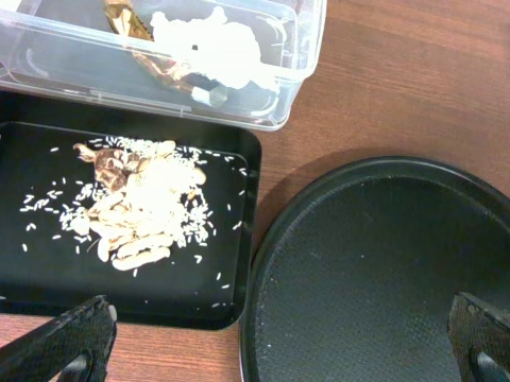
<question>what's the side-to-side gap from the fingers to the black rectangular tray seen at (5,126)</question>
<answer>Something like 274 millimetres to the left.</answer>
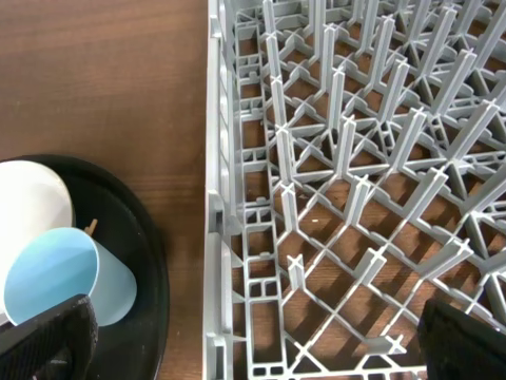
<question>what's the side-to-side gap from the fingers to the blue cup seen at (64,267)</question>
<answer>Something like 166 millimetres to the left.</answer>
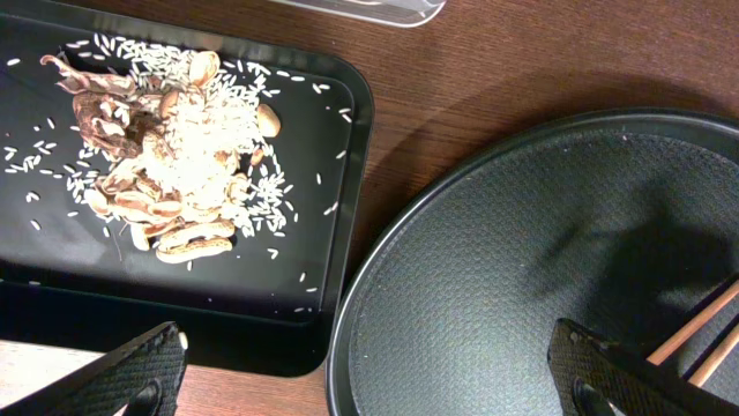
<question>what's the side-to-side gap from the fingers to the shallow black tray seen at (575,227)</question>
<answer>Something like 137 millimetres to the right.</answer>
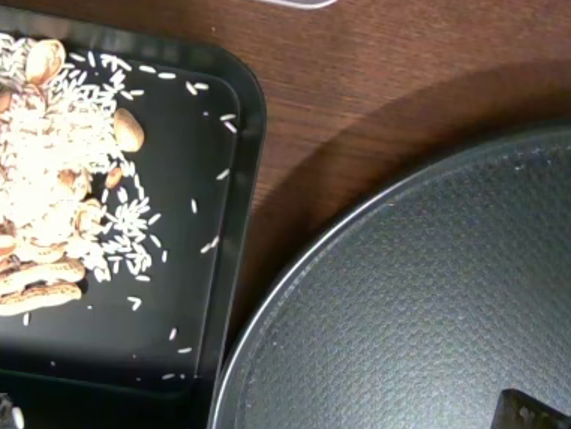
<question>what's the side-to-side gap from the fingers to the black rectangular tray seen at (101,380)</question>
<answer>Something like 85 millimetres to the left.</answer>
